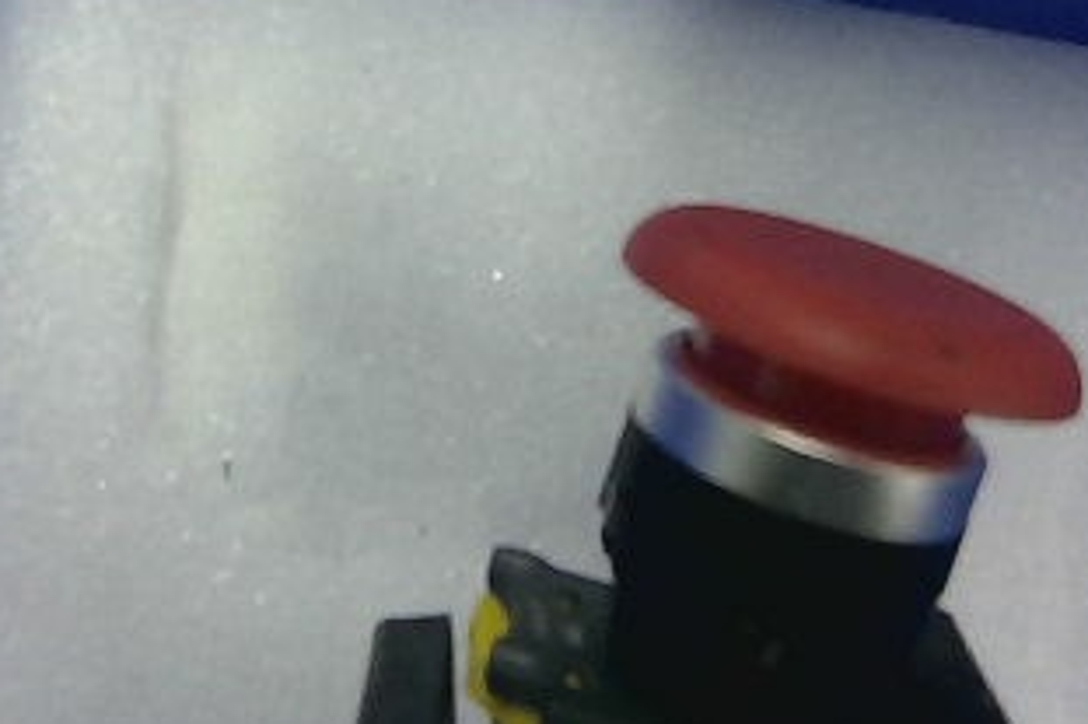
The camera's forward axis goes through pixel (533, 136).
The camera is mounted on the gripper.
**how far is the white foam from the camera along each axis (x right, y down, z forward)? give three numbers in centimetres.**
-3.6, 2.2, 19.7

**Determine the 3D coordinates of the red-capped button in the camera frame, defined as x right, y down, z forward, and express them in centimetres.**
2.7, 1.7, 13.8

